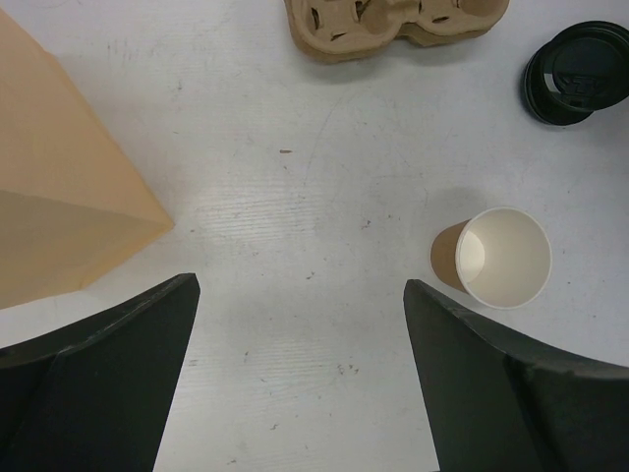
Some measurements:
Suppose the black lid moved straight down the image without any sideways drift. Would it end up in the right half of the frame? Yes.
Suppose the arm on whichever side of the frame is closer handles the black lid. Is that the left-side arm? No.
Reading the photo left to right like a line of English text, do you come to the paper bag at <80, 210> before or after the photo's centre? Before.
